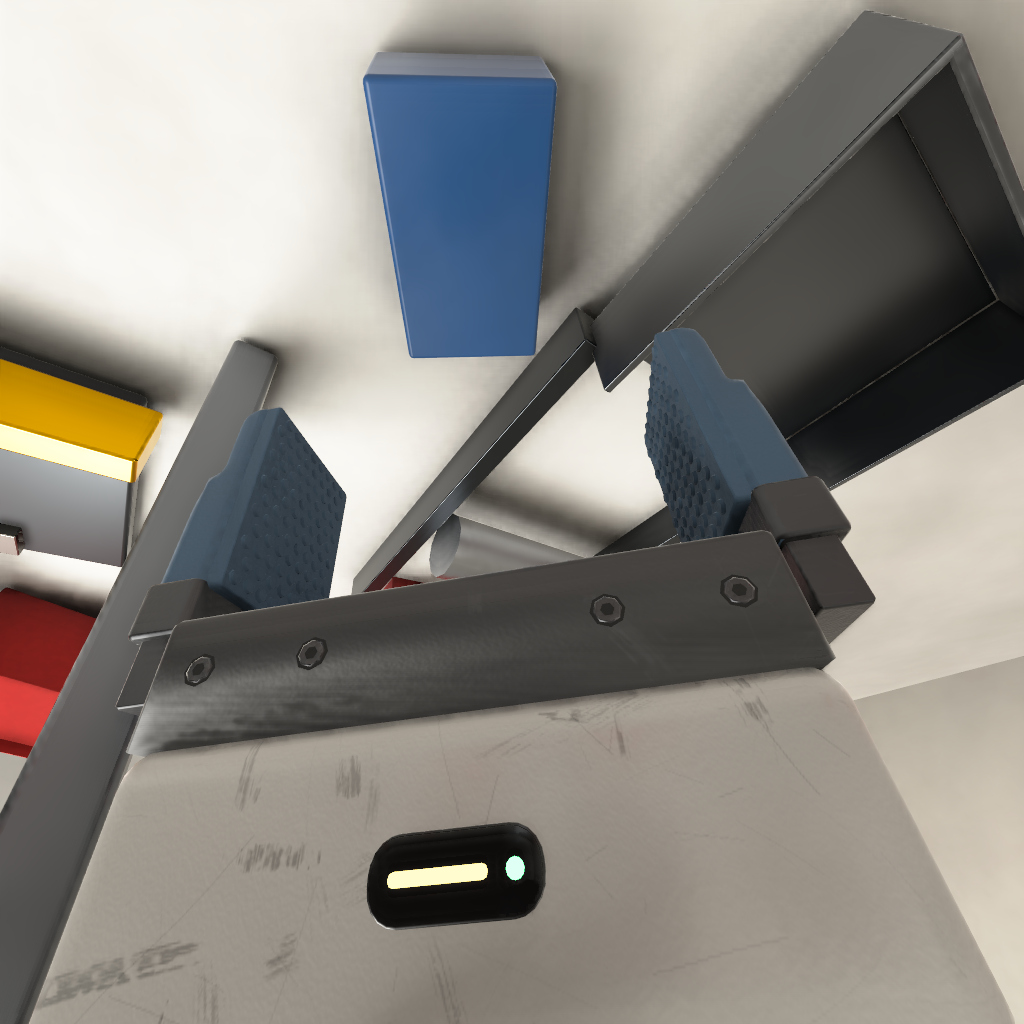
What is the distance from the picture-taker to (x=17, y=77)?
0.144 meters

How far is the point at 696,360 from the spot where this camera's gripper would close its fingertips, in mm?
58

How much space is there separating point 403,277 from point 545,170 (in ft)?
0.197

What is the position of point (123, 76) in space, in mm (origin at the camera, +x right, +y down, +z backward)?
(-124, -139, -146)

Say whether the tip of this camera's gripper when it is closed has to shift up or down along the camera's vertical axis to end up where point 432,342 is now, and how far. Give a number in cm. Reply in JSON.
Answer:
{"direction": "up", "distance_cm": 4.6}

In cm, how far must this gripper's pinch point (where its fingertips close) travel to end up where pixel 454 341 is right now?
8.0

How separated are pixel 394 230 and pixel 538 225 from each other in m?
0.050

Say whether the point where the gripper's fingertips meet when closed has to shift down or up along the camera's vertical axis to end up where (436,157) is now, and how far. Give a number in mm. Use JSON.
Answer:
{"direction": "up", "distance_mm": 85}

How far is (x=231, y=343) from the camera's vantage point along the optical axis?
221 millimetres

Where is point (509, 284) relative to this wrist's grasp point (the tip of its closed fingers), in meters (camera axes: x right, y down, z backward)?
(0.009, -0.062, -0.045)

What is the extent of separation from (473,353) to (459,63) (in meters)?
0.089

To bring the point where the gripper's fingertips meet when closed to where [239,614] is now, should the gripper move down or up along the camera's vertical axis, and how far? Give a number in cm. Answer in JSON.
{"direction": "down", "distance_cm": 4.1}

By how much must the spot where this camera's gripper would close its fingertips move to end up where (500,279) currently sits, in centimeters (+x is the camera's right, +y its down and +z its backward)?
(0.5, -6.3, -4.3)

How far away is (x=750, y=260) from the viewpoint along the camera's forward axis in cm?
19.9

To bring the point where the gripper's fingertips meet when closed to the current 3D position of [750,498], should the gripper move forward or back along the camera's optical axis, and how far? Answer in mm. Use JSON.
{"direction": "back", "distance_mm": 50}

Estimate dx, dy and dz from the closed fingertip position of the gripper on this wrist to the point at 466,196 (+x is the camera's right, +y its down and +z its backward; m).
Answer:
(-0.005, -0.079, -0.021)

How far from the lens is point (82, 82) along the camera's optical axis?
0.146 meters

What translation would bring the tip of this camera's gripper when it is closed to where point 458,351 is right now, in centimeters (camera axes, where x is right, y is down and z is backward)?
(-1.3, -4.4, -6.6)

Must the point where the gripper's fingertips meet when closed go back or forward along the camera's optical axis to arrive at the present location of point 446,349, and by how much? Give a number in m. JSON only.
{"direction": "forward", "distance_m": 0.065}

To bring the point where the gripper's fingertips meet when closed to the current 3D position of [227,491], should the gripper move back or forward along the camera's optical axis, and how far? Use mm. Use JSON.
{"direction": "back", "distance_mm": 29}
